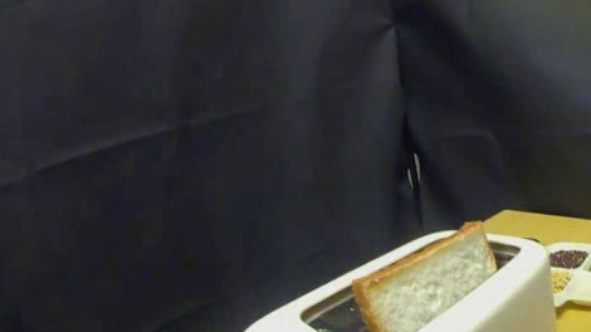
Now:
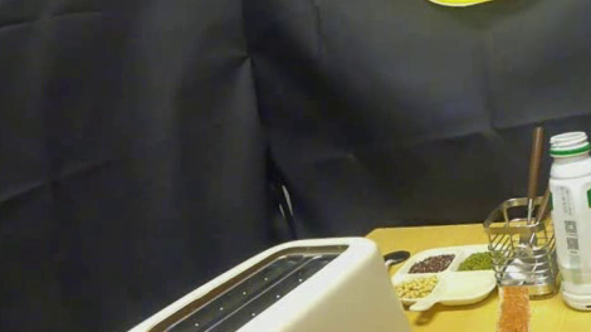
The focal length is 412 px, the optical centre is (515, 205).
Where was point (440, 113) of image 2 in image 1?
out of view
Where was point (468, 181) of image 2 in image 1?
out of view
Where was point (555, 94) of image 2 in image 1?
out of view
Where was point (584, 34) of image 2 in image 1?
out of view
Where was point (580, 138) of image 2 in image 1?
out of view
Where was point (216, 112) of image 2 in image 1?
[356, 79]
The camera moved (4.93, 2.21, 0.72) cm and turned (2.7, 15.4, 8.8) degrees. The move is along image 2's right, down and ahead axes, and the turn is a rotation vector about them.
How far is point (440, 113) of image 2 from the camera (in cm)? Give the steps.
Match in image 1: out of view, so can't triangulate
Depth ≈ 76.6 cm
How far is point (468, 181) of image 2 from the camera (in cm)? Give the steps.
Match in image 1: out of view, so can't triangulate
Depth ≈ 79.5 cm
